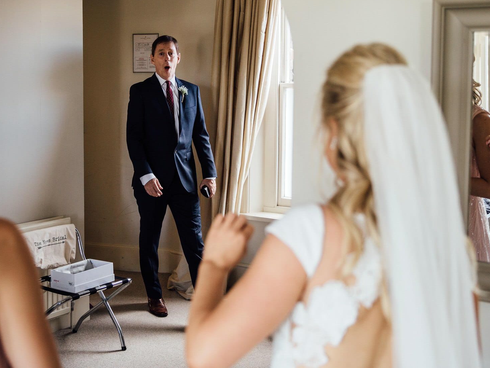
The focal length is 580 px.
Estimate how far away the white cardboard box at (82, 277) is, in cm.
346.9
